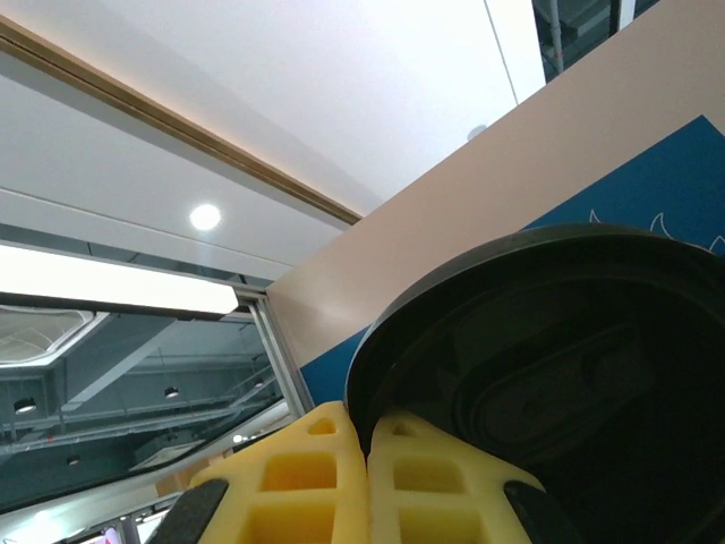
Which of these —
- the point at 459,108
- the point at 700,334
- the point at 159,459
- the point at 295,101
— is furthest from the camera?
the point at 159,459

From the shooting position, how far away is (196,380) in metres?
5.58

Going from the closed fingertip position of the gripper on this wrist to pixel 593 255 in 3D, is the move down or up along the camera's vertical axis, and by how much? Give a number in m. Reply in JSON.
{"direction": "up", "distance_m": 0.037}

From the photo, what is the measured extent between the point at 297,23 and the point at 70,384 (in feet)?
13.72

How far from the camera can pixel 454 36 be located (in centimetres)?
206.6

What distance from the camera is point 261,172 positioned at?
232.2cm

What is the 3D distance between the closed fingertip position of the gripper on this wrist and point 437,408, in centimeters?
3.5

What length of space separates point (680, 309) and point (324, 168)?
2563 millimetres

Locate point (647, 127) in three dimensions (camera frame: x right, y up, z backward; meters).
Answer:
(0.422, 0.212, -0.647)

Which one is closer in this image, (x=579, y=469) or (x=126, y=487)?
(x=579, y=469)

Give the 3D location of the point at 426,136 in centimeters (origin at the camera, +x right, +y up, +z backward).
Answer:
(40.1, 82.1, -269.4)

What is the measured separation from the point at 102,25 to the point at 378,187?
1.86 m

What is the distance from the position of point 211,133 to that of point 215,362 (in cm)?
437.5

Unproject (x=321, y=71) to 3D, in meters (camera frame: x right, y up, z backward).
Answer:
(-0.172, 0.879, -1.948)

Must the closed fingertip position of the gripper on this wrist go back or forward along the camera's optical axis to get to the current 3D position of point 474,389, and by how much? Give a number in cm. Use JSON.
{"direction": "forward", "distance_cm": 2.8}

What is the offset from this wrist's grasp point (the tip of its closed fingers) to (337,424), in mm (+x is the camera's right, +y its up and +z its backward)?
(-6, 5, 11)

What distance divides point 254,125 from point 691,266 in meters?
2.16

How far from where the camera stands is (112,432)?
4701mm

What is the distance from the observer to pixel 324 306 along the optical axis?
864 millimetres

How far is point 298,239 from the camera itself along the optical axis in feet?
10.03

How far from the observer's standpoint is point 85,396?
4.30 meters

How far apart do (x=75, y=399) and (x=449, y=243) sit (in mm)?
4723

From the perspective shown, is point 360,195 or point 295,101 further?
point 360,195

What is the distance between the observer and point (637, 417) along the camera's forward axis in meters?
0.12

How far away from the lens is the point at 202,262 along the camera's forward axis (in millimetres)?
2837

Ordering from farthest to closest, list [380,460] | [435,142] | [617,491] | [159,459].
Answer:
[159,459]
[435,142]
[617,491]
[380,460]

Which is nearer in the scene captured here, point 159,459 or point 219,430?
point 159,459
